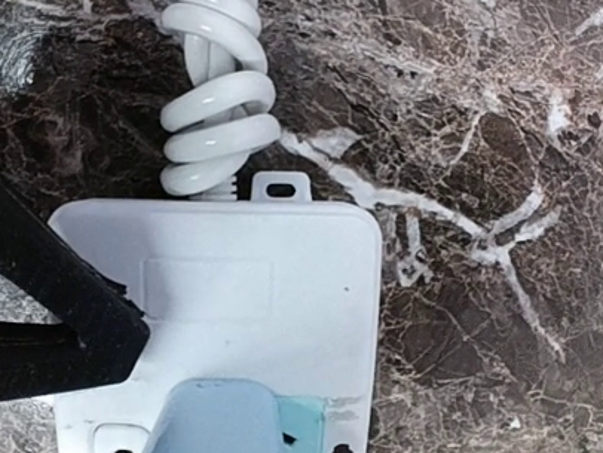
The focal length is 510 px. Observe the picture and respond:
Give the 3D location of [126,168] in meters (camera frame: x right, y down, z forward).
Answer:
(-0.049, -0.016, 0.136)

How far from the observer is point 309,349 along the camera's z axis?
11.2 centimetres

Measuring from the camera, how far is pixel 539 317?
0.15m

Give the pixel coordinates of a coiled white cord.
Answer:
(216, 80)

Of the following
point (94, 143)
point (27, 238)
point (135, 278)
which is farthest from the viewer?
point (94, 143)

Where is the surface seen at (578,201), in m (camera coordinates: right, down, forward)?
(0.091, -0.008, 0.150)

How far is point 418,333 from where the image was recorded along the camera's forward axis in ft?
0.48

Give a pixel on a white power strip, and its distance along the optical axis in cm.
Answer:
(244, 288), 11.0 cm

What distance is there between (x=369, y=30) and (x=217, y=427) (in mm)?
113

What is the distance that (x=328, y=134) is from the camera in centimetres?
14.1

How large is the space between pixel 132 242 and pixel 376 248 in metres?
0.05

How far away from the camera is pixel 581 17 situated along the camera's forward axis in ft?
0.48

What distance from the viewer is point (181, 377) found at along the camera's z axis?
11.0 cm

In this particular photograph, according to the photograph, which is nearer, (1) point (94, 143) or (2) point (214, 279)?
(2) point (214, 279)

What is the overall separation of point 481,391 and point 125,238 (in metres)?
0.12

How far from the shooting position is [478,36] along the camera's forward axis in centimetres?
14.4

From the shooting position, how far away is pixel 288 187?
0.13 meters

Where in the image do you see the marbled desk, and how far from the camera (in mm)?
[541, 80], 147 mm

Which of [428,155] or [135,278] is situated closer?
[135,278]
